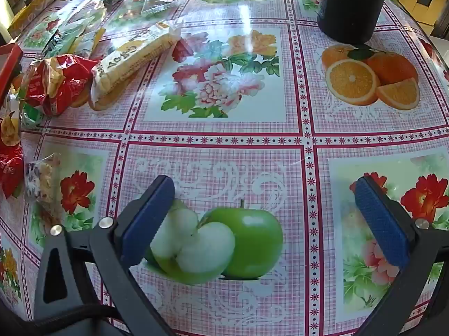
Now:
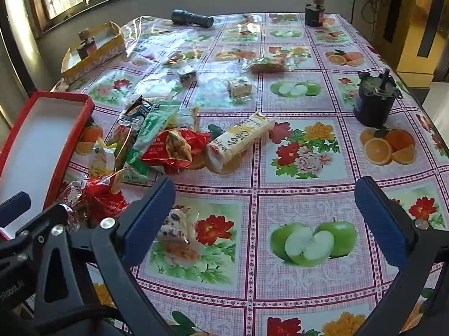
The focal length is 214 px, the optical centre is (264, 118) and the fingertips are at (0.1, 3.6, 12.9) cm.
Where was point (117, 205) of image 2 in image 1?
[5, 158]
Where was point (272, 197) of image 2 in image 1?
[146, 147]
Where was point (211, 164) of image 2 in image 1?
[90, 98]
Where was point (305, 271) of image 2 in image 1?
[178, 289]
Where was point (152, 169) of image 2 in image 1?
[41, 111]
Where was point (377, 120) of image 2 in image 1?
[355, 33]
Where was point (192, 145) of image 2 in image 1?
[73, 74]
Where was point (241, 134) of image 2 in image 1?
[127, 51]
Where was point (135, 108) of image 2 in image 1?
[48, 45]
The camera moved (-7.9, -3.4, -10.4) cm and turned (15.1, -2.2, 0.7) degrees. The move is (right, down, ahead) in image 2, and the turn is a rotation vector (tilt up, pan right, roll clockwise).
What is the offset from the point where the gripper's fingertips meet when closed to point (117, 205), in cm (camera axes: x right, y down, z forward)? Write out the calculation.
In image 1: (5, 158)
Lens distortion: too large to triangulate
Depth ≈ 17.1 cm
Right of the camera ≈ -15.5 cm
Down from the camera ≈ 9.2 cm
Offset = (right, down, depth) − fingertips = (-15.5, 9.2, 17.1) − (0.1, 3.6, 12.9) = (-15.6, 5.6, 4.2) cm
Is that point where the fingertips would close? no
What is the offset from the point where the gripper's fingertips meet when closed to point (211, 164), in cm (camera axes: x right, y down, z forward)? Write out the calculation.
In image 1: (90, 98)
Lens distortion: too large to triangulate
Depth ≈ 24.9 cm
Right of the camera ≈ -6.5 cm
Down from the camera ≈ 5.6 cm
Offset = (right, down, depth) − fingertips = (-6.5, 5.6, 24.9) − (0.1, 3.6, 12.9) = (-6.6, 2.0, 12.0) cm
Is that point where the fingertips would close? no
